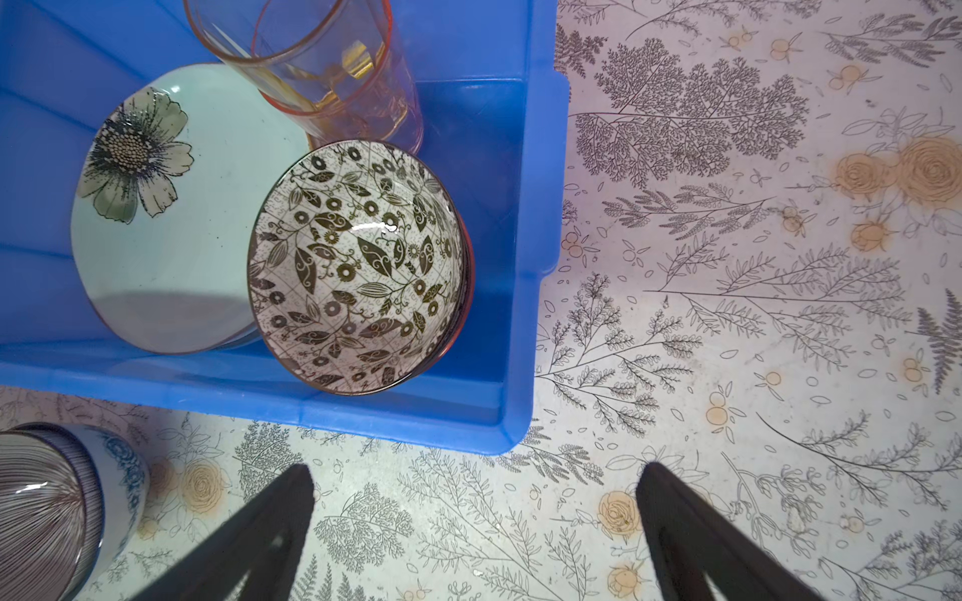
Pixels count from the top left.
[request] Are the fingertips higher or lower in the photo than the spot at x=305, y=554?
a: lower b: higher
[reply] b
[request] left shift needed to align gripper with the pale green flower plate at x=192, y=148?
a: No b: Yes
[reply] b
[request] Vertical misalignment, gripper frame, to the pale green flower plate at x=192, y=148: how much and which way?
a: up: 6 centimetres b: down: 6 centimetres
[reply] a
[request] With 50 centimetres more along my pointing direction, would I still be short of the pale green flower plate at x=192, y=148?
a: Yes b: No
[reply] b
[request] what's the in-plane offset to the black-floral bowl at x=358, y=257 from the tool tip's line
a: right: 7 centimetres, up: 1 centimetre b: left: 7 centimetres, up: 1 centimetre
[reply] b
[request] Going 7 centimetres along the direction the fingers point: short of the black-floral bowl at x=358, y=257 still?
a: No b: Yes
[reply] b
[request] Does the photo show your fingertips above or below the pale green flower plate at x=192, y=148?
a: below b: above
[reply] a
